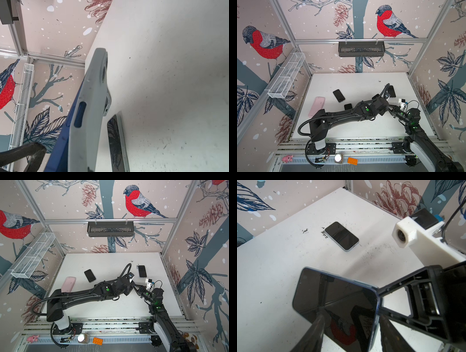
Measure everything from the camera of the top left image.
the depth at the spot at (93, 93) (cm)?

12.0 cm

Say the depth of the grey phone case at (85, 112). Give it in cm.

10.4 cm

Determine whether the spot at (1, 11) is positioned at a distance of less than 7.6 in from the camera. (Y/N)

N

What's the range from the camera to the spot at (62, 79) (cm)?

91.9 cm

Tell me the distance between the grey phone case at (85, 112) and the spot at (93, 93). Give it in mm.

20 mm

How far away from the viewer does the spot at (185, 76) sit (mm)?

252 mm

